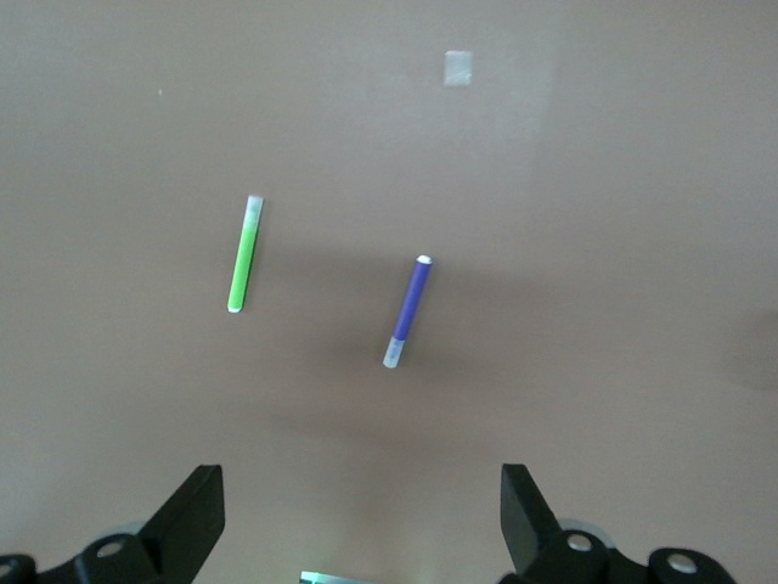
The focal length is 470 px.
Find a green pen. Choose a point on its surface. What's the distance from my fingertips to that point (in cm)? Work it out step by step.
Where the fingertips would meet: at (363, 475), depth: about 16.4 cm
Green pen: at (249, 231), depth: about 50.4 cm
Forward = object depth - fingertip depth = 50.4 - 16.4 = 34.0 cm
Right of the fingertips: about -14.3 cm
Down from the fingertips: about -13.2 cm
Total distance = sqrt(forward^2 + right^2 + down^2) = sqrt(34.0^2 + (-14.3)^2 + (-13.2)^2) = 39.2 cm
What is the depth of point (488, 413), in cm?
54.9
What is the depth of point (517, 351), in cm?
52.6
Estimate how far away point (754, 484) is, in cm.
54.8
